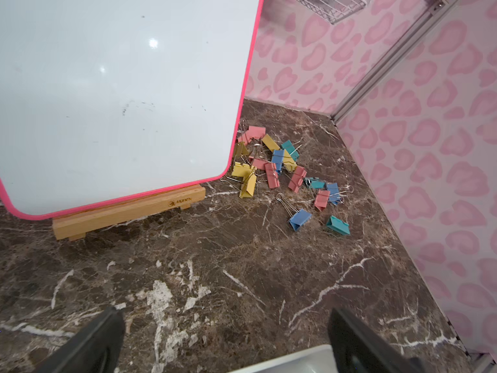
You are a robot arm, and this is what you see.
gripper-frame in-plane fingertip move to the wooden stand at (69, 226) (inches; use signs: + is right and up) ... -6.8, -2.0
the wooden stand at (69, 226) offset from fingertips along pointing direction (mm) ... 138
